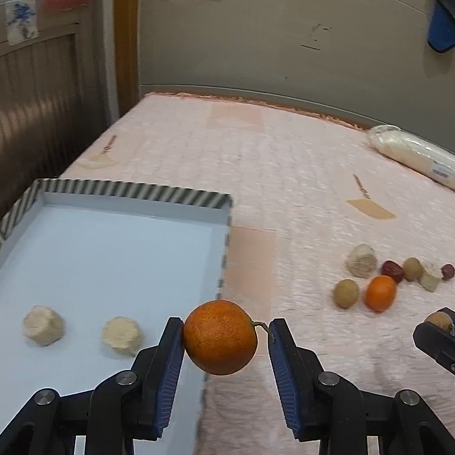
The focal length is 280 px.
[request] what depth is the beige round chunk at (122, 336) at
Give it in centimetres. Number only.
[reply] 17.7
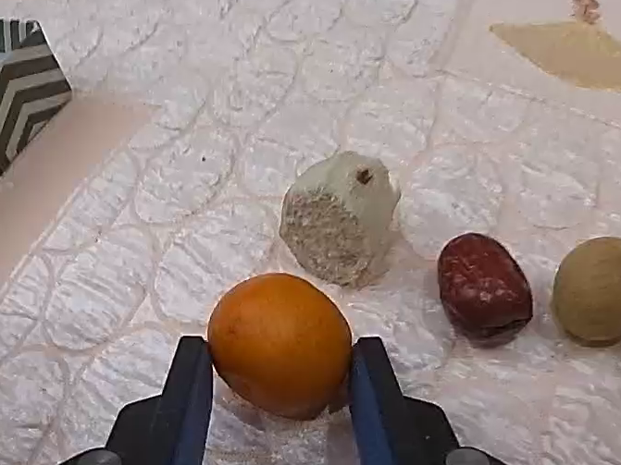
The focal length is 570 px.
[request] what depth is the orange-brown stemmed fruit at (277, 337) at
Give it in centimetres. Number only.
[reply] 11.0
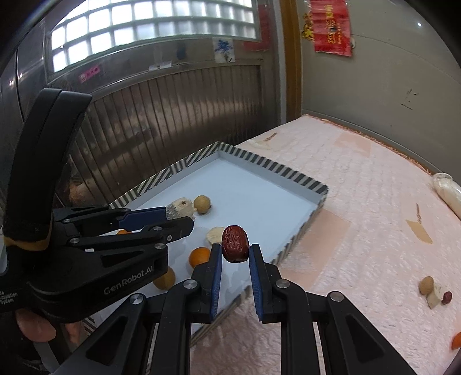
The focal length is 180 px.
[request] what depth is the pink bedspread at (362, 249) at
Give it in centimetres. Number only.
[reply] 17.5
